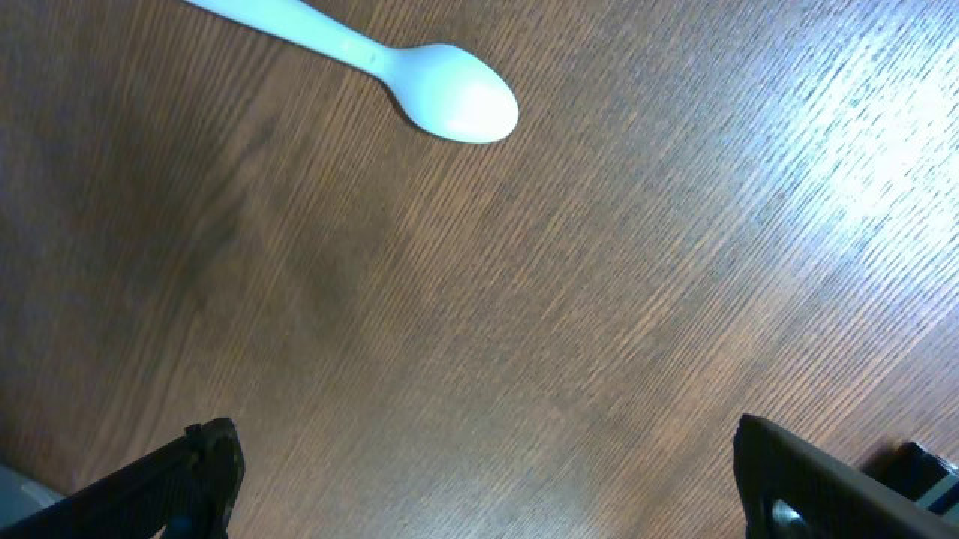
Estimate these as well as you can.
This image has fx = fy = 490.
By how much should the gripper move forward to bring its tips level with the white spoon? Answer: 0.128 meters.
What move in the plane at right angles to the fingers makes the tool tip face the white spoon head-on? Answer: Left: 0.009 meters, up: 0.053 meters.
